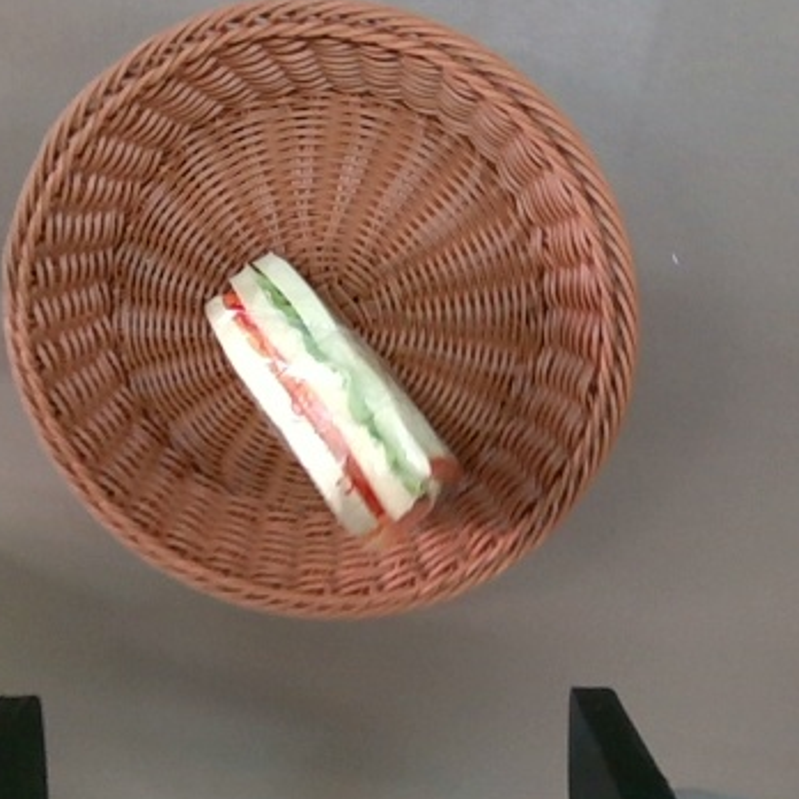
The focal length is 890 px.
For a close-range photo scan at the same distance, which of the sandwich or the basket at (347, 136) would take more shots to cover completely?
The basket.
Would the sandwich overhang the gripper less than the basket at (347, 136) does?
Yes.
